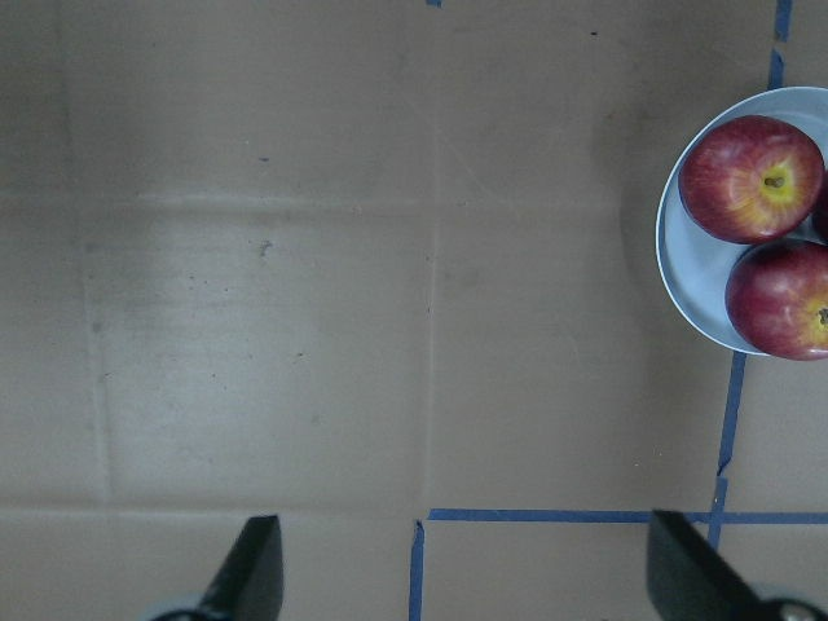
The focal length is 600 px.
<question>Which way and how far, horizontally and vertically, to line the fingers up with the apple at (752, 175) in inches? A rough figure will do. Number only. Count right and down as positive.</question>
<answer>7, -5</answer>
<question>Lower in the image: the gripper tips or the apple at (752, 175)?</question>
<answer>The gripper tips.</answer>
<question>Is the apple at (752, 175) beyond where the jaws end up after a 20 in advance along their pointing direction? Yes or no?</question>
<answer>No.</answer>
